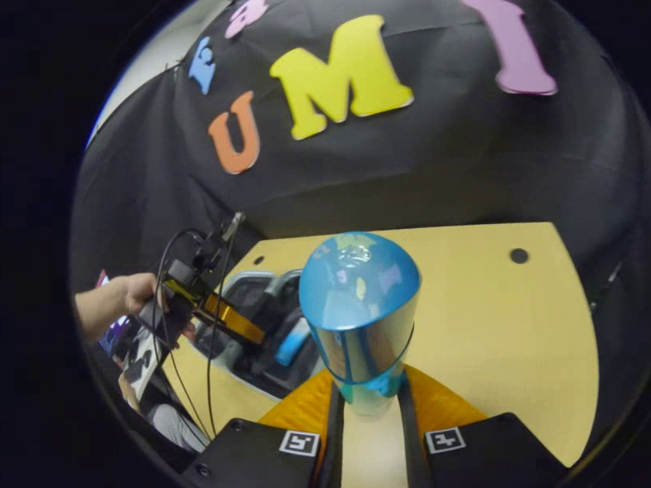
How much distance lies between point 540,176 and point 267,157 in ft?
2.72

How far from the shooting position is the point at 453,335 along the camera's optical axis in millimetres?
407

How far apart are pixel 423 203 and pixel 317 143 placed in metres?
0.37

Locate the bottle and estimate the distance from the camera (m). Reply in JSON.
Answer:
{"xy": [360, 311], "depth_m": 0.061}

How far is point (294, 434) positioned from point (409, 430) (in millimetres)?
43

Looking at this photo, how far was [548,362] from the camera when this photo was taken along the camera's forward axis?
262mm

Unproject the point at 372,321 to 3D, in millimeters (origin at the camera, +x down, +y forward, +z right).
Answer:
(21, 60, 11)

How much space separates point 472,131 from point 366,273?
2.186 feet

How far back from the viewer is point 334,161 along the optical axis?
0.73 metres

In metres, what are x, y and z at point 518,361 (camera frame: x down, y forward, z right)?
(0.213, 0.298, 0.312)

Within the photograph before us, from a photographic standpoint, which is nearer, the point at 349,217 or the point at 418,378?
the point at 418,378

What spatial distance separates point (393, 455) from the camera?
0.841 ft

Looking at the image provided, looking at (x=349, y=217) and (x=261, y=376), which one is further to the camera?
(x=349, y=217)

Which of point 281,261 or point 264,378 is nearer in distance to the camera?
point 264,378

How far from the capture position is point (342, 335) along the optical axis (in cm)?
6.2

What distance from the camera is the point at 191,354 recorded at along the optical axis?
2.205 feet

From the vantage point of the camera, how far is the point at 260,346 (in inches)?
22.17

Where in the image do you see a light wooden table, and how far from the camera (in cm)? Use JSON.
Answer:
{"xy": [498, 319], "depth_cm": 38.7}

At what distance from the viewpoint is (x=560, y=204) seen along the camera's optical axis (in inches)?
20.18
